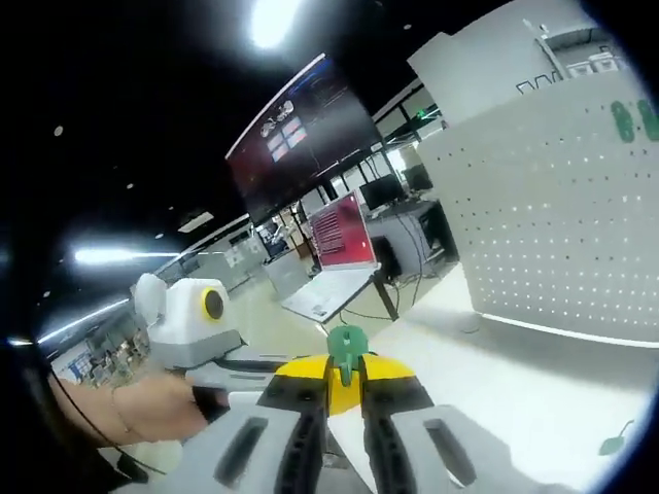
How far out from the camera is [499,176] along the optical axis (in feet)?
0.760

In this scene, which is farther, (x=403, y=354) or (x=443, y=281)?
(x=443, y=281)

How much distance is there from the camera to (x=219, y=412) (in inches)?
3.79

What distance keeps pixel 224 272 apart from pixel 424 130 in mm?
5603

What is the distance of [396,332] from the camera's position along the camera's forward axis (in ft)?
1.659

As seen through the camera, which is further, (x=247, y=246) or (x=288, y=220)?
(x=247, y=246)

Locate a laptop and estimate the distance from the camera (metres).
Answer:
(332, 257), 0.843 metres

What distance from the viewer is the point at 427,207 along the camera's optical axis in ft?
7.572

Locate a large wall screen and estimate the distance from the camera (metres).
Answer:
(299, 129), 0.568 metres

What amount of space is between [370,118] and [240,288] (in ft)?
18.215

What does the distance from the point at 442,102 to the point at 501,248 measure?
9.050 feet

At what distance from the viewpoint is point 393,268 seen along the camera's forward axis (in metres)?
2.679

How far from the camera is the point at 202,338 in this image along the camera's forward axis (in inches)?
4.76

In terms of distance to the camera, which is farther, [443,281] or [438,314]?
[443,281]

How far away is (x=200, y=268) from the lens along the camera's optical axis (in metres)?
4.934

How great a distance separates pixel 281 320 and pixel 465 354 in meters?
3.205

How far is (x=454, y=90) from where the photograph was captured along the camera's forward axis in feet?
5.944

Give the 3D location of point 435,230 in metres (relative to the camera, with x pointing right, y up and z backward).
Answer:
(1.082, 0.267, -2.393)

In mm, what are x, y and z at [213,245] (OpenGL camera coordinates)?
(-3395, 191, -5017)
